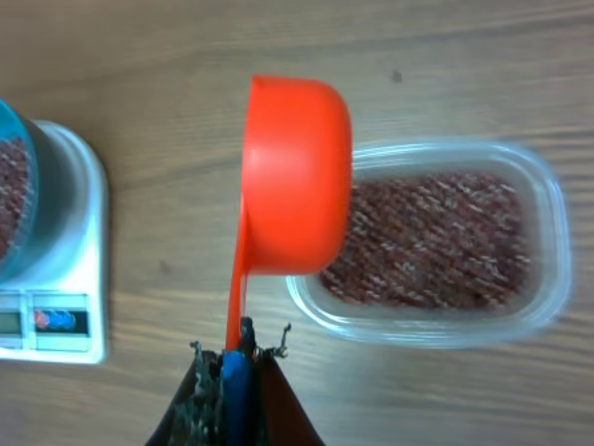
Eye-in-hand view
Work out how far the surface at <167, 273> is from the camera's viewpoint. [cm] 37.3 centimeters
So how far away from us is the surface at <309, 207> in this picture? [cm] 9.6 centimeters
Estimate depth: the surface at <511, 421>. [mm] 312 millimeters
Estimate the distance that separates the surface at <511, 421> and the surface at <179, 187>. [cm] 30.7 centimeters
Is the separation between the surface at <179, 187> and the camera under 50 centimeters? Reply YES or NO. YES
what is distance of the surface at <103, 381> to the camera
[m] 0.375 meters
